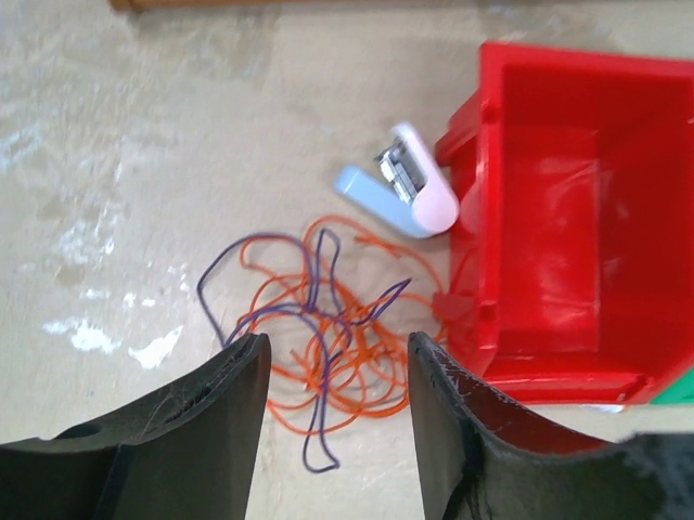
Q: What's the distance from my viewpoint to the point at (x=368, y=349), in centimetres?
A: 27.5 cm
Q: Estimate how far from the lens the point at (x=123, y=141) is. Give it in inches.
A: 10.5 in
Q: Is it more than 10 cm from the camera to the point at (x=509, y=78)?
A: yep
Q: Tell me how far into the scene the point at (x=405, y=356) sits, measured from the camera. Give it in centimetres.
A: 27.8 cm
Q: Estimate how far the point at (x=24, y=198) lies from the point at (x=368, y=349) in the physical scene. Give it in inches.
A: 8.3 in
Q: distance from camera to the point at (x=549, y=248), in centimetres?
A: 28.9 cm
